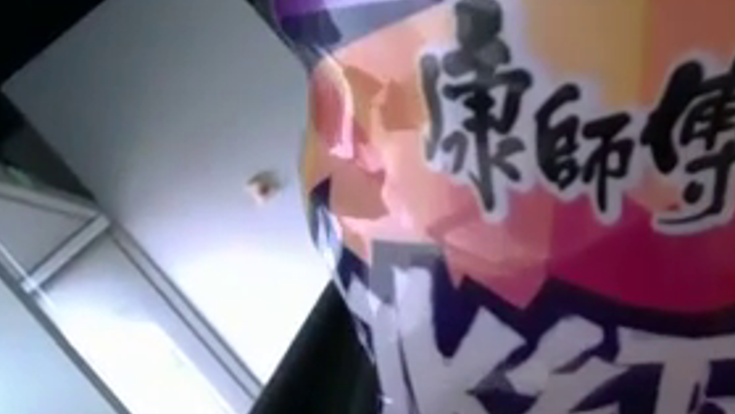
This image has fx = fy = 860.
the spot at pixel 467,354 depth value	7.0 cm
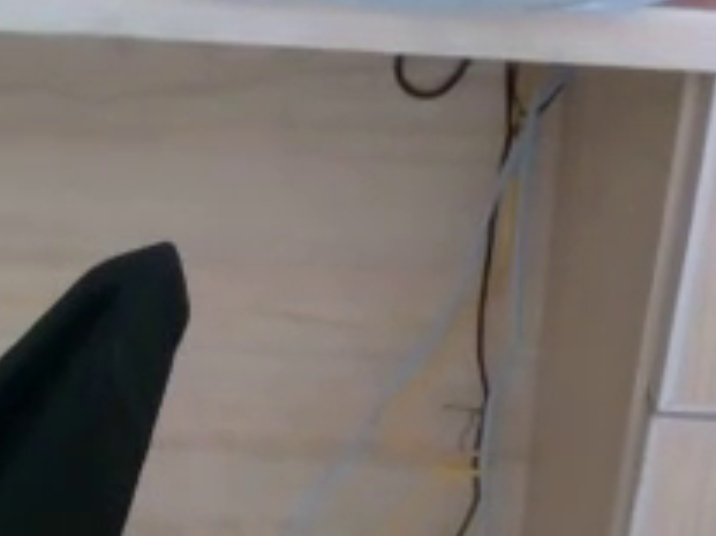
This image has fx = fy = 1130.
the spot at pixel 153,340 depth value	13.2 cm
